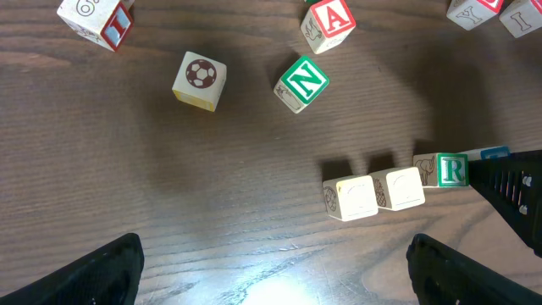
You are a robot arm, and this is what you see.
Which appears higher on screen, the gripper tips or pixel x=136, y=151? Pixel x=136, y=151
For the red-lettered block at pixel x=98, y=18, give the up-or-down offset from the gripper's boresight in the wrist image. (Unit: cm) Up by 7.3 centimeters
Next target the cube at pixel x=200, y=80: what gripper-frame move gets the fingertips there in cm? Left by 5.1 centimeters, up by 3.3 centimeters, forward by 12.5 centimeters
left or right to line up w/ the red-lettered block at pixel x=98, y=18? Left
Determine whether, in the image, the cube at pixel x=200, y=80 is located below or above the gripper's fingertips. Above
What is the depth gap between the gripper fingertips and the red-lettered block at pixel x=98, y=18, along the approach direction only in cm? 13.6 centimeters
